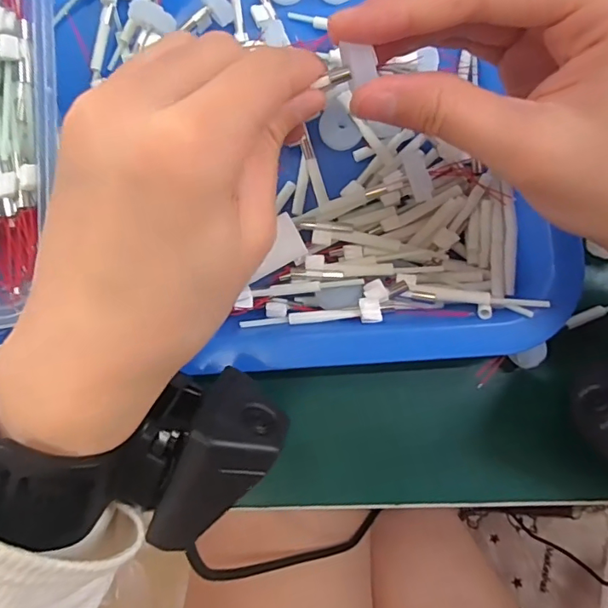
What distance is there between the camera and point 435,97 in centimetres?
14.6

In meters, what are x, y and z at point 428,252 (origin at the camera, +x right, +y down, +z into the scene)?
(0.055, -0.024, 0.218)

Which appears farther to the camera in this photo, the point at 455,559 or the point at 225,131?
the point at 455,559

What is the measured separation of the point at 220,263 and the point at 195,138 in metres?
0.037

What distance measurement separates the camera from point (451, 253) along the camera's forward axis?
0.748 feet

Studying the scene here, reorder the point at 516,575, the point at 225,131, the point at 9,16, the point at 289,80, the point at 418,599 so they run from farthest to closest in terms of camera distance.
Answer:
the point at 516,575
the point at 418,599
the point at 9,16
the point at 289,80
the point at 225,131

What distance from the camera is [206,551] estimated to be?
360mm

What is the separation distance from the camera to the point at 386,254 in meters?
0.217

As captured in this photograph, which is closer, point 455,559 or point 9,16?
point 9,16

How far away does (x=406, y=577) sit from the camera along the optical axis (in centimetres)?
41.8

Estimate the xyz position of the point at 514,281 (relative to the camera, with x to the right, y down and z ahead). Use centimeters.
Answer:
(9.0, -1.1, 21.4)

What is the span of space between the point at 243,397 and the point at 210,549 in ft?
0.790

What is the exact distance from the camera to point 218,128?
113 mm

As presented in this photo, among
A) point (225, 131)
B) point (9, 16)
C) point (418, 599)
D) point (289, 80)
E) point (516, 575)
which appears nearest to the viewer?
point (225, 131)

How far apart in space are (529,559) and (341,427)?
70.4 cm

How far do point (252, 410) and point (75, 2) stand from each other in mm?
208

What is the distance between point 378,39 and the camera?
13.9cm

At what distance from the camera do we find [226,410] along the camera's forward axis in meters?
0.163

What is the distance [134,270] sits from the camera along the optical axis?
12.2 centimetres

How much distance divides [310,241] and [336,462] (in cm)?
9.8

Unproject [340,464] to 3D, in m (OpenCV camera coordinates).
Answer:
(0.015, 0.069, 0.224)

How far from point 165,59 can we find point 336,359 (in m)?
0.131

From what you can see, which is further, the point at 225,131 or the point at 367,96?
the point at 367,96
